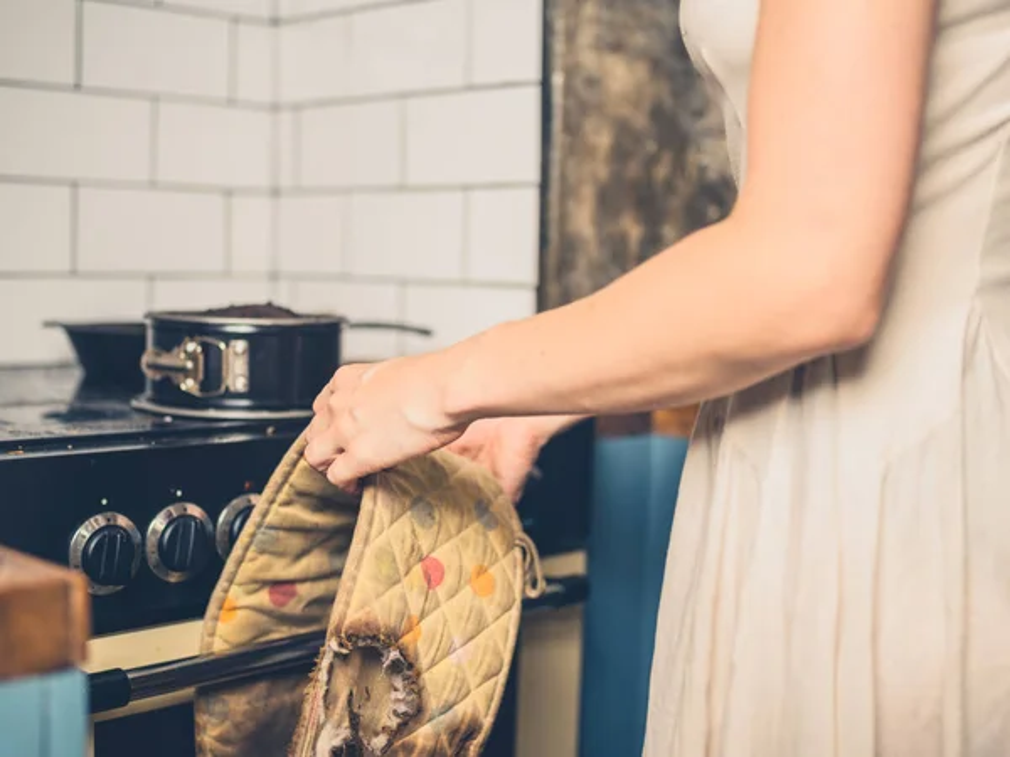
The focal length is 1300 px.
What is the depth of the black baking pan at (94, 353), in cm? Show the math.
Endpoints: (44, 325), (145, 325)
True size ~ 10.9 cm
Apparent size = 145 - 44 = 101 px
Depth = focal length * true size / apparent size = 1300 * 10.9 / 101 = 140.3 cm
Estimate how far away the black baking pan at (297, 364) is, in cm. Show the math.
Endpoints: (145, 333), (432, 333)
True size ~ 25.5 cm
Apparent size = 432 - 145 = 287 px
Depth = focal length * true size / apparent size = 1300 * 25.5 / 287 = 115.5 cm
